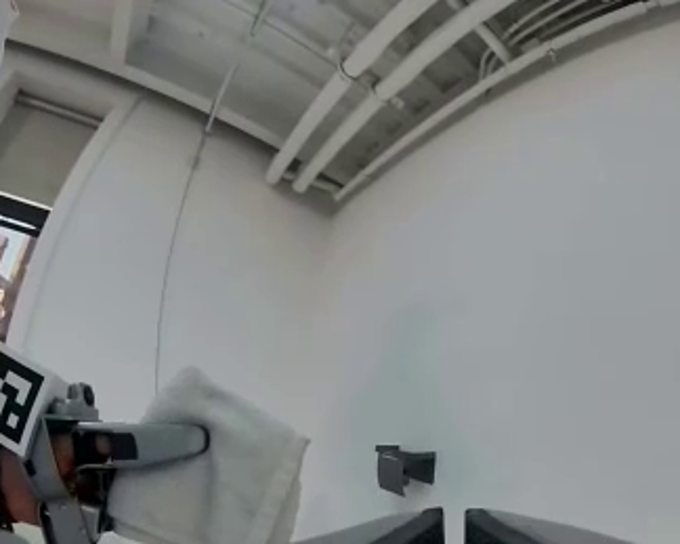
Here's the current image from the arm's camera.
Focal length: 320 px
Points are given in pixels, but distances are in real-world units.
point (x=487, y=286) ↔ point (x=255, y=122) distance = 190 centimeters
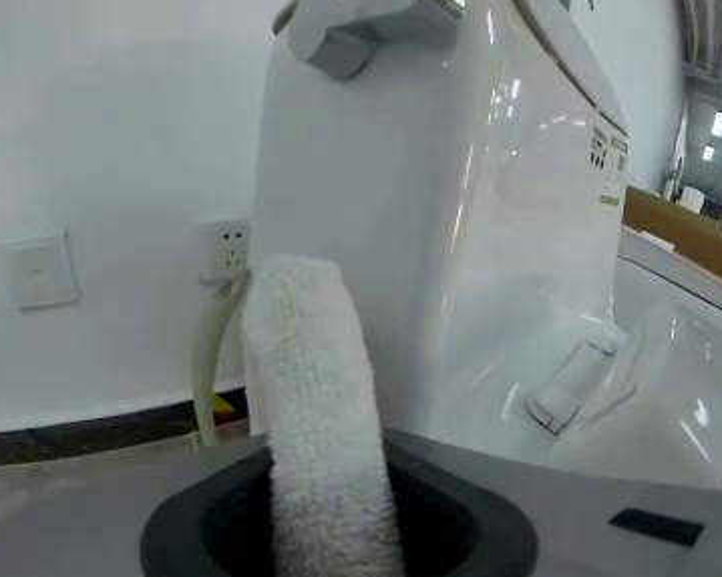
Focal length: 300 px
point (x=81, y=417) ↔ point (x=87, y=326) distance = 16 centimeters
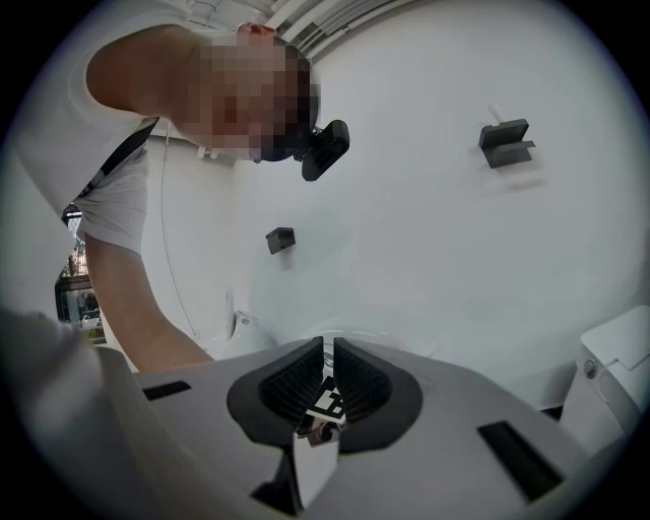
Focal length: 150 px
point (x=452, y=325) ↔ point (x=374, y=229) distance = 46 centimeters
